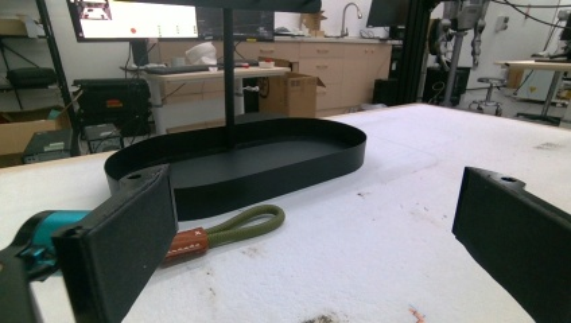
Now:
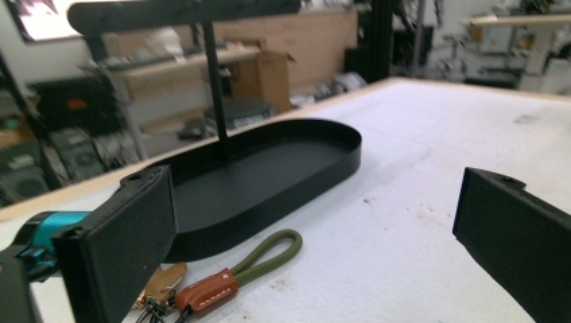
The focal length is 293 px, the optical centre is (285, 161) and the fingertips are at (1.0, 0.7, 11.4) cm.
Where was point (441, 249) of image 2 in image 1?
[428, 243]
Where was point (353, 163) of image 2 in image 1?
[354, 161]
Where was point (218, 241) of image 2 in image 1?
[201, 205]
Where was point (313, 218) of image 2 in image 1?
[301, 202]
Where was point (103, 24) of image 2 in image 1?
out of view
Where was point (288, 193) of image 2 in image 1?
[280, 173]
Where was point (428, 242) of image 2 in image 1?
[416, 236]
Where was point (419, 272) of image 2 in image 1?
[400, 260]
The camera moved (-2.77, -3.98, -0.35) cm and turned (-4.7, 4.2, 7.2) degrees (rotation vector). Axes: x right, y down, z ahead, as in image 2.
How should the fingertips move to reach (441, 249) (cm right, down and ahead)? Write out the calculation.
Same point in image 1: (428, 243)
Lens distortion: small
Without the rotation = (428, 243) rotated by (4.7, -4.2, -7.2) degrees = (407, 199)
Disparity in y = 199 − 249 = -50 px
Pixels from centre = 199 − 161 = 38 px
Depth = (focal length × move down − pixels from centre × move ahead) ÷ disparity = (293 × (-3.98) − 38 × (-0.35)) ÷ (-50) = (-1166.14 − (-13.3)) ÷ (-50) = -1152.84 ÷ (-50) = 23.1 cm
Right of the camera = (x − centre x) × depth ÷ focal length = (441 − 285) × 23.1 ÷ 293 = 12.3 cm
Down from the camera = (y − centre y) × depth ÷ focal length = (249 − 161) × 23.1 ÷ 293 = 6.9 cm
Offset = (right, down, depth) − fingertips = (12.3, 6.9, 23.1) − (1.0, 0.7, 11.4) = (11.3, 6.2, 11.7) cm
Would the fingertips close on that exact spot? no
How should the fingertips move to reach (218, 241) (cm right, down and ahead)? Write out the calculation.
Same point in image 1: (201, 205)
Lens distortion: small
Without the rotation = (201, 205) rotated by (4.7, -4.2, -7.2) degrees = (183, 193)
Disparity in y = 193 − 241 = -48 px
Pixels from centre = 193 − 161 = 32 px
Depth = (focal length × move down − pixels from centre × move ahead) ÷ disparity = (293 × (-3.98) − 32 × (-0.35)) ÷ (-48) = (-1166.14 − (-11.2)) ÷ (-48) = -1154.94 ÷ (-48) = 24.1 cm
Right of the camera = (x − centre x) × depth ÷ focal length = (218 − 285) × 24.1 ÷ 293 = -5.5 cm
Down from the camera = (y − centre y) × depth ÷ focal length = (241 − 161) × 24.1 ÷ 293 = 6.6 cm
Offset = (right, down, depth) − fingertips = (-5.5, 6.6, 24.1) − (1.0, 0.7, 11.4) = (-6.5, 5.9, 12.7) cm
Would the fingertips close on that exact spot? no
